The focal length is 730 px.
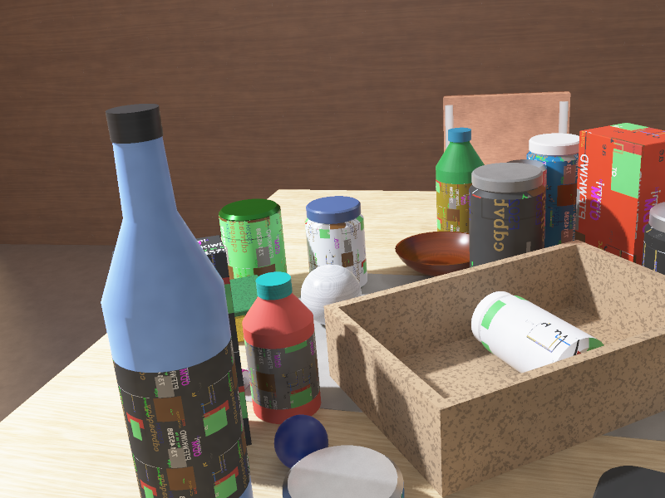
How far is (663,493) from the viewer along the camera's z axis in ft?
1.67

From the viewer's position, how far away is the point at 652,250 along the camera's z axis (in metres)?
0.70

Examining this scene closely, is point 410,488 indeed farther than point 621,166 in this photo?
No

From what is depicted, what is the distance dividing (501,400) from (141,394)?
0.26 meters

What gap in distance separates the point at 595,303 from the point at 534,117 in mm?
1835

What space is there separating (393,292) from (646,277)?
9.49 inches

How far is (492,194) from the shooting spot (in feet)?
2.54

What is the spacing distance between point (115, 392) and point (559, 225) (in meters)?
0.56

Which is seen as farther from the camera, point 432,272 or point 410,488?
point 432,272

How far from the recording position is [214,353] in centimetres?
45.1

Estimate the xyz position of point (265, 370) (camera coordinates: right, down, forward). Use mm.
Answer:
(-57, 103, 622)

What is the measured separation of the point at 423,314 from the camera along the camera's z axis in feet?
2.37

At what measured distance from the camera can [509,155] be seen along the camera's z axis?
2553mm

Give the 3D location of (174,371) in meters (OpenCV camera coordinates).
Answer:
(-0.094, 0.073, 0.439)

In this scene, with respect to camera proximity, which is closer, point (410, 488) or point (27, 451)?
point (410, 488)

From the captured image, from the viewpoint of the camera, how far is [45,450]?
62.9 cm

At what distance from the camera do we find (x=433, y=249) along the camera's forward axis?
3.190 feet

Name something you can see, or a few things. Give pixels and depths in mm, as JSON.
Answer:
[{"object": "bottle", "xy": [281, 352], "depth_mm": 613}, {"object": "can", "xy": [253, 237], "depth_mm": 850}, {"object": "box", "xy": [618, 187], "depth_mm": 785}]
